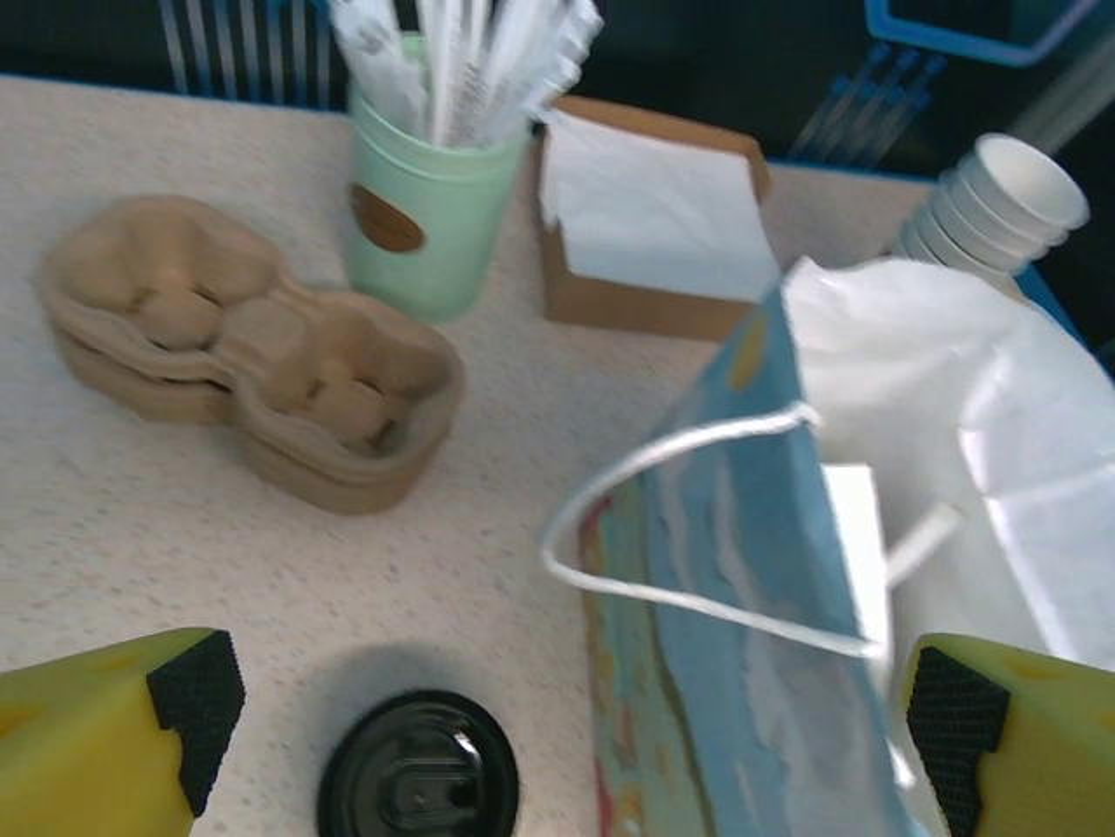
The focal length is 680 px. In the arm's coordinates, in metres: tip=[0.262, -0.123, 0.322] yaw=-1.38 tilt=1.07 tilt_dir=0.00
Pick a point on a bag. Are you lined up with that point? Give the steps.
Bag: at (784, 593)
Going straight down, the gripper lands at: (384, 787)
Gap right in the image ~ 0.092 m
Gap up in the image ~ 0.042 m
Image right, in the arm's axes = (cos(yaw), sin(yaw)) = (cos(-1.38), sin(-1.38)) = (0.190, -0.982)
Image up, in the arm's axes = (-sin(yaw), cos(yaw)) = (0.982, 0.190)
Move = gap right * image right + gap up * image up = 0.092 * (0.190, -0.982) + 0.042 * (0.982, 0.190) = (0.059, -0.082) m
New position = tip + move = (0.262, -0.123) + (0.059, -0.082) = (0.321, -0.205) m
Distance to move = sqrt(0.059**2 + (-0.082)**2) = 0.101 m
Lined up (within 0.02 m)? 0.101 >= 0.02, so no
